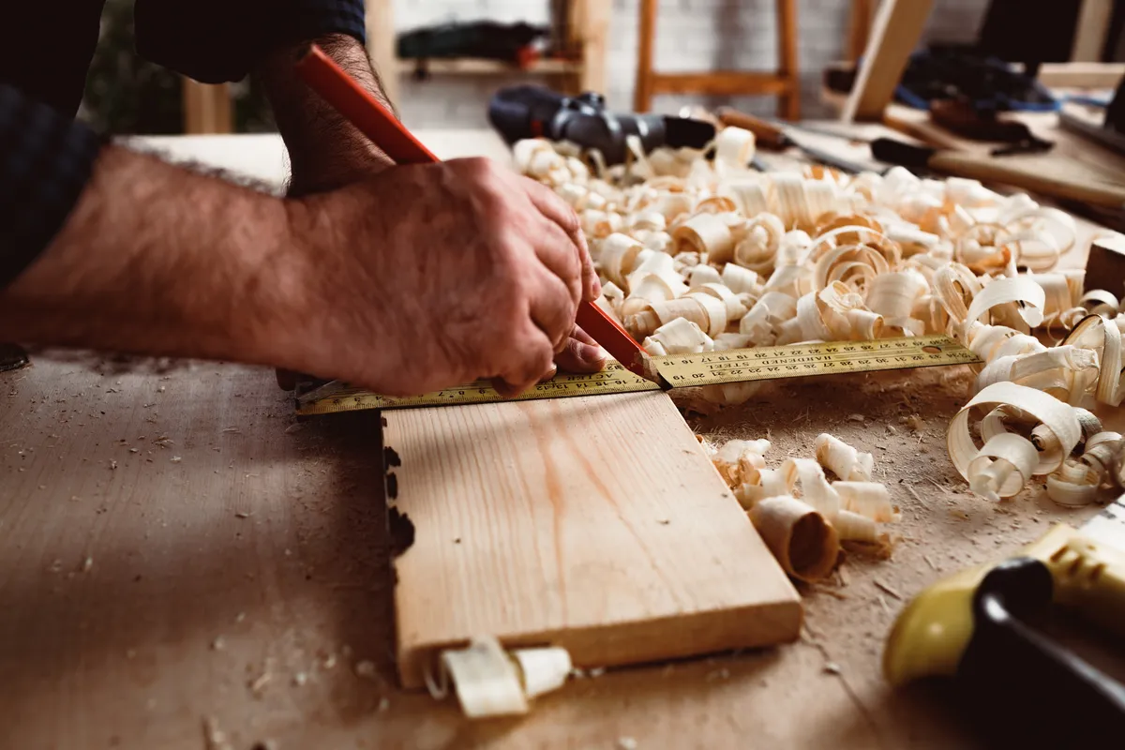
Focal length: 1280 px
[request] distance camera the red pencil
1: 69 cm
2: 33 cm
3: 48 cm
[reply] 3
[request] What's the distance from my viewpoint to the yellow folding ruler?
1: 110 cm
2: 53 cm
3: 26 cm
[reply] 2
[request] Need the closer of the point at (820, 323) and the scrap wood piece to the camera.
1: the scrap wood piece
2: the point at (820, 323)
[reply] 1
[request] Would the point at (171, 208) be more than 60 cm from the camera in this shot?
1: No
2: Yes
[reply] 1
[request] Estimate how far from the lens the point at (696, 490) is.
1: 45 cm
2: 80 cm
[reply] 1
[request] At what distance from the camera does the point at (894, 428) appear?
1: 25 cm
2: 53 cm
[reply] 2
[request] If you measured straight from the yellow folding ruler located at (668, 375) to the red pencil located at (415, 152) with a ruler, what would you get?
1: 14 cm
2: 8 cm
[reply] 1
